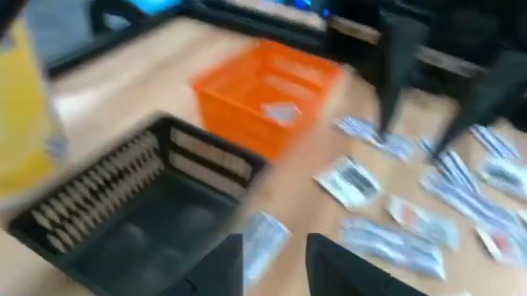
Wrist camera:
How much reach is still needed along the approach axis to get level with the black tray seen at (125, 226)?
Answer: around 163 mm
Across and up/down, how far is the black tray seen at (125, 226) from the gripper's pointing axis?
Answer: left by 112 mm; down by 69 mm
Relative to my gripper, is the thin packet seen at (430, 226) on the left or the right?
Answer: right
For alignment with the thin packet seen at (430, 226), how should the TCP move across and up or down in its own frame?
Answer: right by 166 mm; down by 86 mm
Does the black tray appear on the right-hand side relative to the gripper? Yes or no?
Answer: no
